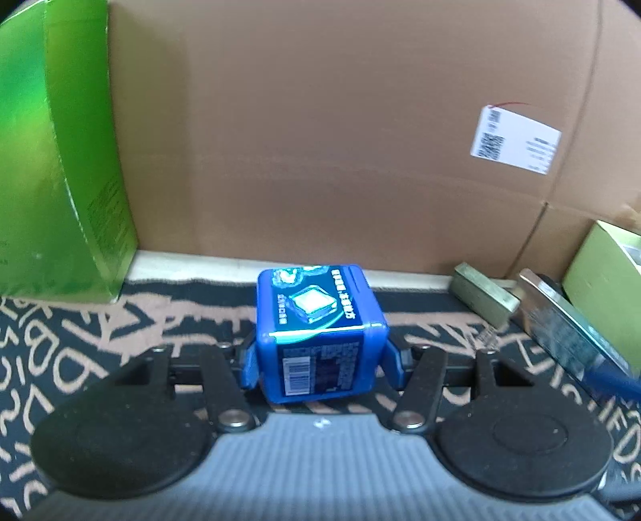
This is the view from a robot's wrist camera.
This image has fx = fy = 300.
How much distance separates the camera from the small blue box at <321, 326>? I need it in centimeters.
~11.4 centimeters
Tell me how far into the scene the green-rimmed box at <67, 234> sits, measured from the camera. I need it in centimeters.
~13.5 centimeters
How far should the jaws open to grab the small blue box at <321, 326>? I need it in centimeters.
~5.2 centimeters
